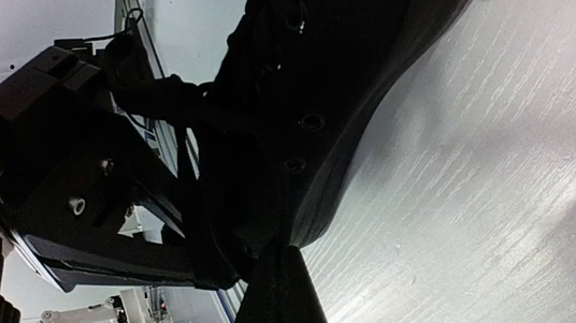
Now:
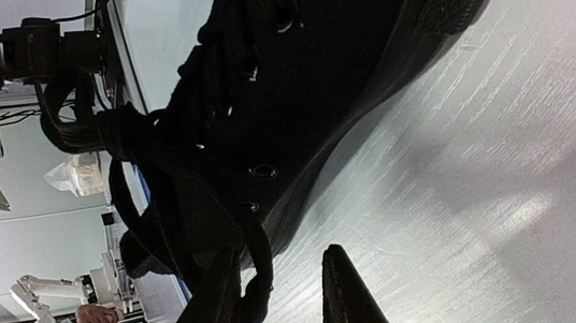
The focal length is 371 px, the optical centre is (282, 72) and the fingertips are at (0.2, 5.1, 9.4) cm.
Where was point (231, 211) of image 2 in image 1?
[280, 175]
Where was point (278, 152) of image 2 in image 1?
[326, 101]
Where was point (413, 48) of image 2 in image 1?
out of view
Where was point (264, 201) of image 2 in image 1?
[312, 158]
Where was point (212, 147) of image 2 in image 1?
[261, 109]
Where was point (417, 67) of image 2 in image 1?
[442, 17]
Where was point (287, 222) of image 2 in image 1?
[328, 198]
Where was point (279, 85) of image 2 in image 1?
[325, 32]
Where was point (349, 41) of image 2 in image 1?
out of view
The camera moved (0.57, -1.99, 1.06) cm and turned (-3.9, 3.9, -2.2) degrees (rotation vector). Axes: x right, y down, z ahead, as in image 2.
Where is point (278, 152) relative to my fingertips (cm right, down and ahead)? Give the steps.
Same point in image 1: (326, 101)
Lens distortion: small
Corrected for the turn = (326, 101) rotated by (3.9, -3.9, 2.2) degrees = (300, 77)
Disparity in y = 77 − 152 = -75 px
Pixels from centre = 77 − 72 = 5 px
Depth = (focal length × move down − pixels from centre × move ahead) ÷ disparity = (371 × (-1.99) − 5 × 1.06) ÷ (-75) = (-738.29 − 5.3) ÷ (-75) = -743.59 ÷ (-75) = 9.9 cm
Right of the camera = (x − centre x) × depth ÷ focal length = (278 − 282) × 9.9 ÷ 371 = -0.1 cm
Down from the camera = (y − centre y) × depth ÷ focal length = (152 − 72) × 9.9 ÷ 371 = 2.1 cm
From the fingertips = (right, down, depth) − fingertips = (-0.1, 2.1, 9.9) − (0.2, 5.1, 9.4) = (-0.3, -3.0, 0.5) cm
If I closed now, would that point be between the fingertips? no
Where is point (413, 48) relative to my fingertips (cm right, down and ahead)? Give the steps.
Same point in image 1: out of view, so can't triangulate
Estimated depth ≈ 8.2 cm
Right of the camera = (x − centre x) × depth ÷ focal length = (413 − 282) × 8.2 ÷ 371 = 2.9 cm
Down from the camera = (y − centre y) × depth ÷ focal length = (48 − 72) × 8.2 ÷ 371 = -0.5 cm
From the fingertips = (right, down, depth) − fingertips = (2.9, -0.5, 8.2) − (0.2, 5.1, 9.4) = (2.7, -5.6, -1.2) cm
If I closed now, would that point be between the fingertips? no
